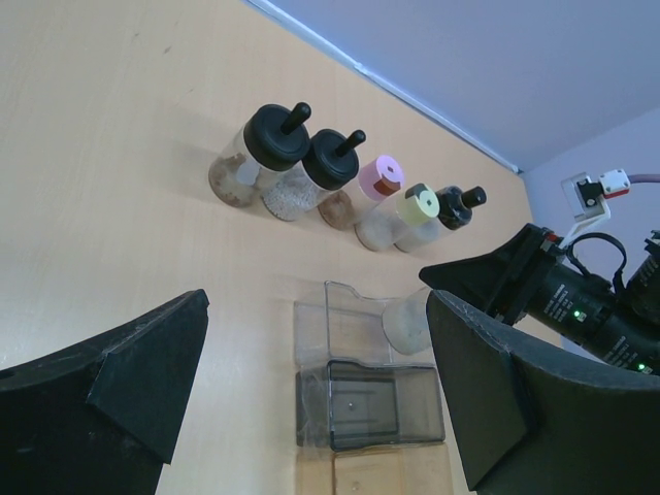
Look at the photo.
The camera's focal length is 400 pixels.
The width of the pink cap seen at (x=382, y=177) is 2.1 in.
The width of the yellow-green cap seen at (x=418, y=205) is 2.2 in.
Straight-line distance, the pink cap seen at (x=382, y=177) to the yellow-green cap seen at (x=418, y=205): 2.4 in.
